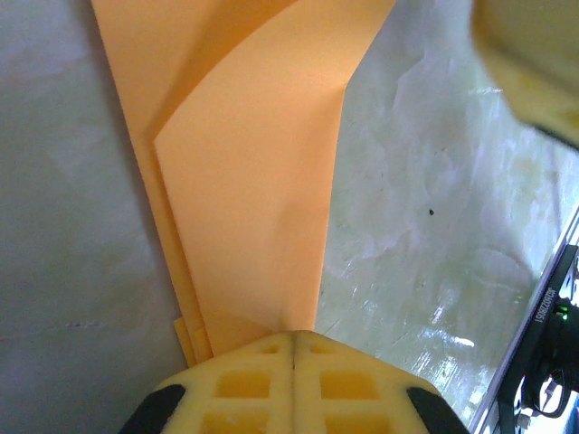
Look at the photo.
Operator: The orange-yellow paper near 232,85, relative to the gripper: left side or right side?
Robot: Left.
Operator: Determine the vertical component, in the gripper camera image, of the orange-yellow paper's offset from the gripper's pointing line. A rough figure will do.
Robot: 61 mm up.
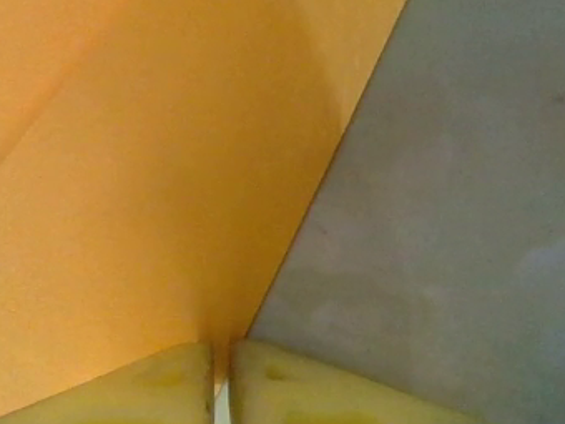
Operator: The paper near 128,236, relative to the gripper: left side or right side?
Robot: Left.
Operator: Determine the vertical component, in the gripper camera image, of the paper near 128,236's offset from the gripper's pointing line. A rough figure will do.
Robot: 18 mm up.
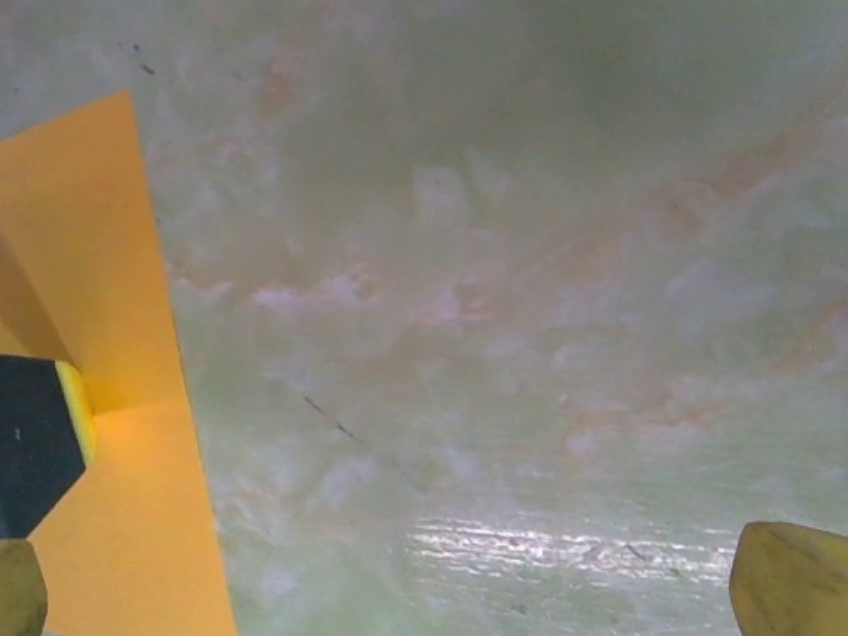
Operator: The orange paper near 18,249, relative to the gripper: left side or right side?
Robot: Left.
